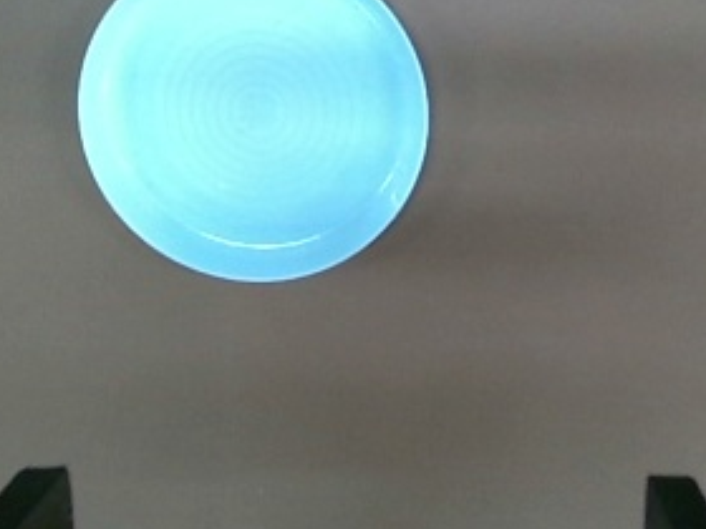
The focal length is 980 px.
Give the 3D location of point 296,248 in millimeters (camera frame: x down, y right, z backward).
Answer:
(-10, -31, -550)

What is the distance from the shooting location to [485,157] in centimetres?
53.9

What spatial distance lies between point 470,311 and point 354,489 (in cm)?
13.7

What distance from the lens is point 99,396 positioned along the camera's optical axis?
1.990 ft

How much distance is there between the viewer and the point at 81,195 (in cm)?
56.3

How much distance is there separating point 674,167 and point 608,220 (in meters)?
0.05

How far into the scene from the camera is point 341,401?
0.60 metres

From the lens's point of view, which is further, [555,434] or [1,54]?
[555,434]

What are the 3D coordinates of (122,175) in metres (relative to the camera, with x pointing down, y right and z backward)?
(-0.050, -0.125, -0.541)

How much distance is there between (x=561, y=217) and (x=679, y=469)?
180 millimetres

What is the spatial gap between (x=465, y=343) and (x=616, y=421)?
0.10 metres

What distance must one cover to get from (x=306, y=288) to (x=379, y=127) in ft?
0.35

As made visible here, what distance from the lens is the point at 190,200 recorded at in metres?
0.55

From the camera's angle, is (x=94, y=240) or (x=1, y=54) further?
(x=94, y=240)

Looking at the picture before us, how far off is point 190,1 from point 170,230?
0.416 ft

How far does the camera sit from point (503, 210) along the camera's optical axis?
0.55 metres

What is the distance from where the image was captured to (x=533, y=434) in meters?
0.60

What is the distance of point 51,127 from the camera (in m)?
0.55

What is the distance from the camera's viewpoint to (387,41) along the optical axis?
0.51 meters

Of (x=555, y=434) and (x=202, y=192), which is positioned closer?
(x=202, y=192)

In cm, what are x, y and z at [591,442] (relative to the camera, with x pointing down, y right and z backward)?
(10.7, 14.5, -59.7)
